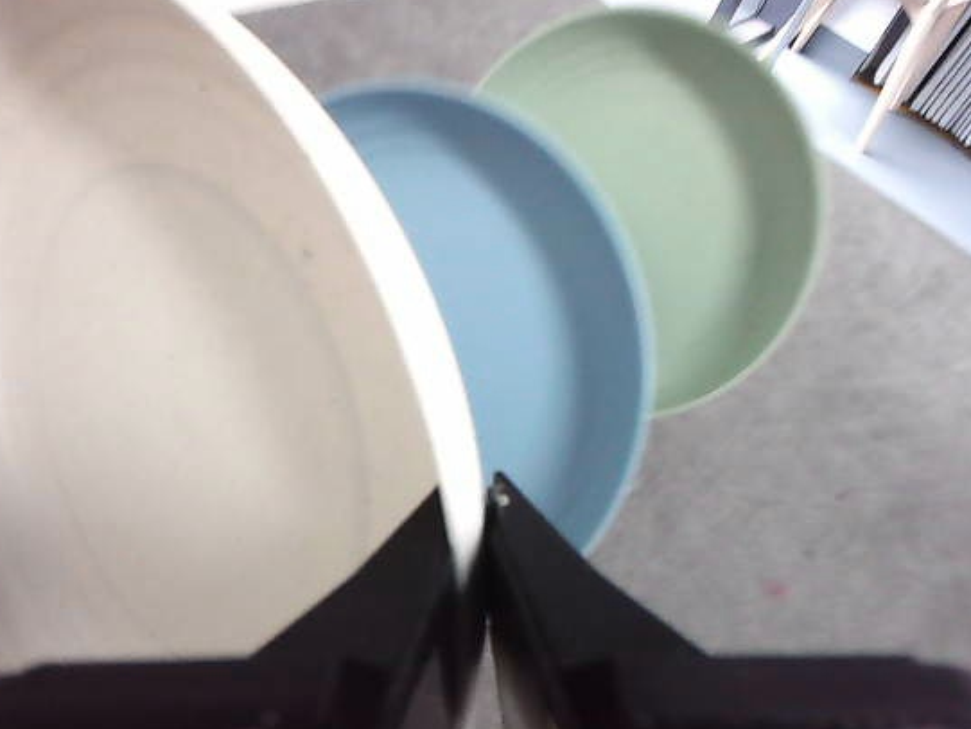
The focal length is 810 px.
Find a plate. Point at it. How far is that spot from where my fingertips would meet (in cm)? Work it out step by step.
Where the fingertips would meet: at (474, 501), depth ≈ 13.3 cm
Plate: at (530, 272), depth ≈ 30.2 cm
Forward = object depth − fingertip depth = 30.2 − 13.3 = 16.9 cm
Right of the fingertips ≈ 2.1 cm
Down from the fingertips ≈ -5.1 cm
Distance = √(forward² + right² + down²) = √(16.9² + 2.1² + (-5.1)²) = 17.8 cm
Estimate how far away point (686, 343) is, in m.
0.414
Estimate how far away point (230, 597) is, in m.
0.180
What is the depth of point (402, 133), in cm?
30.8
